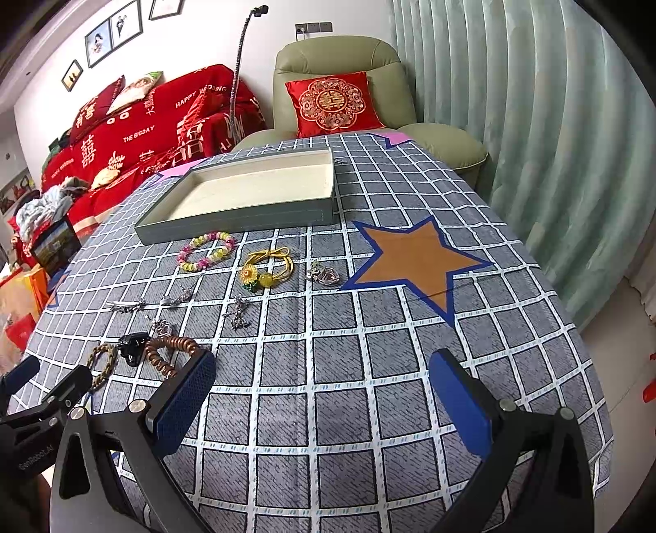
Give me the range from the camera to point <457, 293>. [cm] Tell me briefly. It's 20.3cm away.
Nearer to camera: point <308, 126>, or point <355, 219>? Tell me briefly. Pretty sure it's point <355, 219>.
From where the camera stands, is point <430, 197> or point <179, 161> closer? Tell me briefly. Closer: point <430, 197>
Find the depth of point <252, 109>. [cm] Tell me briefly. About 131.0cm.
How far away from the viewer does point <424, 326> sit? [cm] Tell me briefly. About 18.5cm.
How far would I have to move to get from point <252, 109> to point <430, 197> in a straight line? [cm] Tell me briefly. Around 151.6cm, point to point.
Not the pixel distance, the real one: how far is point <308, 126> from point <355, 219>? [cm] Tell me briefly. It comes to 95.2cm.
